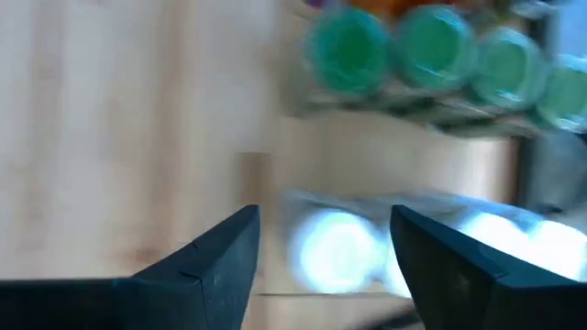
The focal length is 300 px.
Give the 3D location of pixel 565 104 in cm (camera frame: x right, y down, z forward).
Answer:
(15.8, -3.6, 17.4)

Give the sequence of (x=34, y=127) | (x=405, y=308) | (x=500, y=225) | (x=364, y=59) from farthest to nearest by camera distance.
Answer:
1. (x=405, y=308)
2. (x=34, y=127)
3. (x=500, y=225)
4. (x=364, y=59)

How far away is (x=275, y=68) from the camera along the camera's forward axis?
29.0 centimetres

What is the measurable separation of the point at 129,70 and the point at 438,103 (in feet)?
0.848

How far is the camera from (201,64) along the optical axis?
277mm

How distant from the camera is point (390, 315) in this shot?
33.0 centimetres

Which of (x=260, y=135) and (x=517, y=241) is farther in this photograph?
(x=260, y=135)

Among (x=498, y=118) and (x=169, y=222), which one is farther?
(x=169, y=222)

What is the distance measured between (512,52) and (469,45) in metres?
0.029

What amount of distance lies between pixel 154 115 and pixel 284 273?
18.6cm

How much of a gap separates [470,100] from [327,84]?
0.293 ft

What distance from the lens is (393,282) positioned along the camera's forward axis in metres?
0.165

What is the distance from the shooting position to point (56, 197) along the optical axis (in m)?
0.261

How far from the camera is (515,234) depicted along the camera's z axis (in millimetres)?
174

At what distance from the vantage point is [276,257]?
261mm

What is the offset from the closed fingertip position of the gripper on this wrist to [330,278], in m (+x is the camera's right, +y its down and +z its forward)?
(0.006, 0.042, 0.051)

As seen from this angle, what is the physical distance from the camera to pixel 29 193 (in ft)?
0.844

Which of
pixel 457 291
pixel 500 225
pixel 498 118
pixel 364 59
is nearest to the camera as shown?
pixel 457 291

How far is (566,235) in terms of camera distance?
18.1 centimetres

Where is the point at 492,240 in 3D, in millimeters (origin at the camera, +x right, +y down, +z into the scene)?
(113, 44, 172)

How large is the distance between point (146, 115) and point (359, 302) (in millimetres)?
290

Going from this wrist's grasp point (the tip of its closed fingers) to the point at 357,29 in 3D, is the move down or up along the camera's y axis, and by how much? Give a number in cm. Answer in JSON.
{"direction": "up", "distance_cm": 8.7}

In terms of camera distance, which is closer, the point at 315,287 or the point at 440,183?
the point at 315,287

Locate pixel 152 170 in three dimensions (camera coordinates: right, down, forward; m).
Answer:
(-0.136, 0.005, 0.275)

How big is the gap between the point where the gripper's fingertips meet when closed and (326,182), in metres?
0.155

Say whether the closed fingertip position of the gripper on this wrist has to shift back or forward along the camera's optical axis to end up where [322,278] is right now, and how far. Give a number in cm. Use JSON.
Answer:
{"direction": "forward", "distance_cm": 4.9}

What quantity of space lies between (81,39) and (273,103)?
176mm
